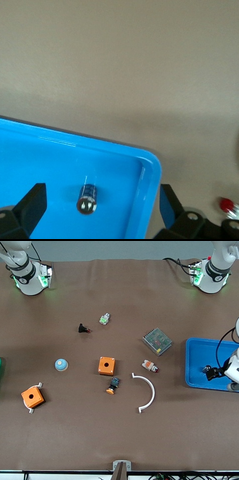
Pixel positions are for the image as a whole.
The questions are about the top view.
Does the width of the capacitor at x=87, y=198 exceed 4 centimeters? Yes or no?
No.
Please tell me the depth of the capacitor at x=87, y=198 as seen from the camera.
Roughly 28.6 centimeters from the viewpoint.
